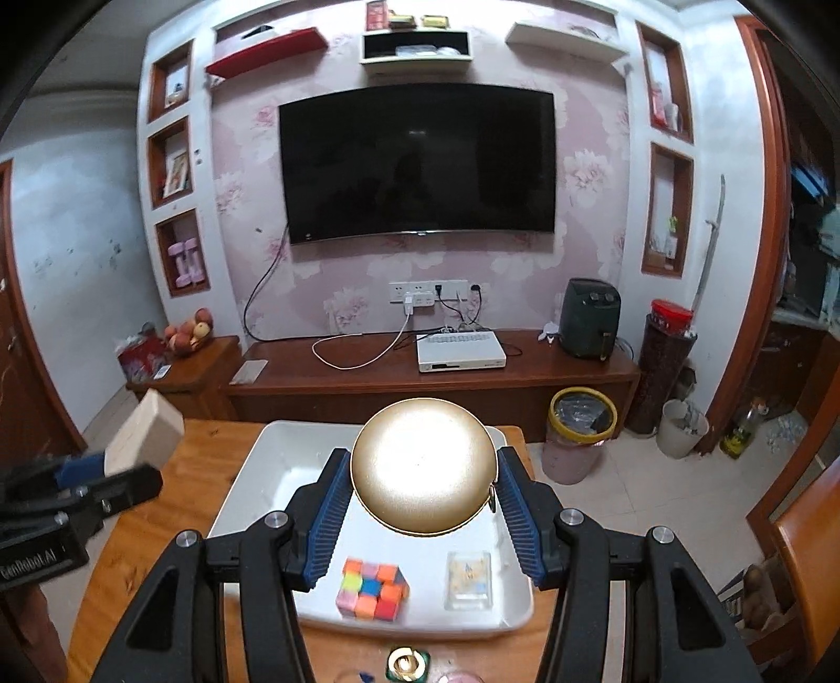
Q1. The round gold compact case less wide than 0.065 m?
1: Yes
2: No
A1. 1

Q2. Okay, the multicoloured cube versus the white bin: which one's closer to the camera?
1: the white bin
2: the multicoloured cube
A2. 2

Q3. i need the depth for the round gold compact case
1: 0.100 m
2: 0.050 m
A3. 1

